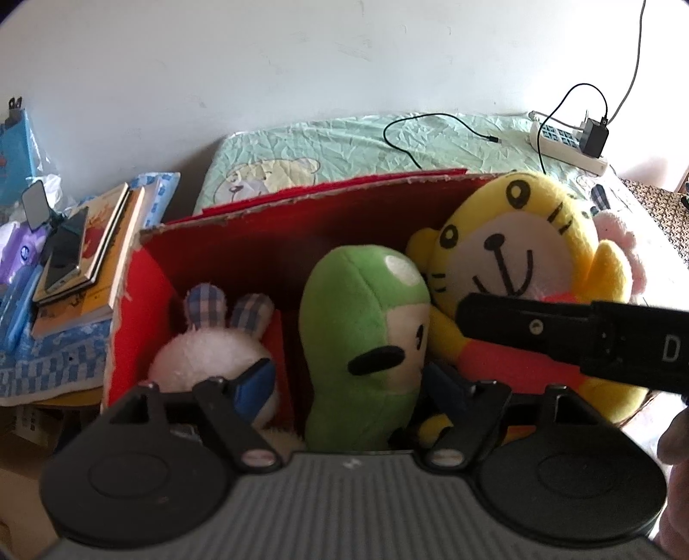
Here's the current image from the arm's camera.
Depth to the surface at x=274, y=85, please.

0.472 metres.

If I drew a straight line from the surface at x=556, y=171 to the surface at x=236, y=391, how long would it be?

0.577 metres.

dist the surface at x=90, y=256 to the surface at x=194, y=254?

0.265 metres.

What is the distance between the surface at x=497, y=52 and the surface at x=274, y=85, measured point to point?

0.433 metres.

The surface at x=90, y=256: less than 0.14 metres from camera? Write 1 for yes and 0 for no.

0

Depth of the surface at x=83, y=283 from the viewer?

0.299 metres.

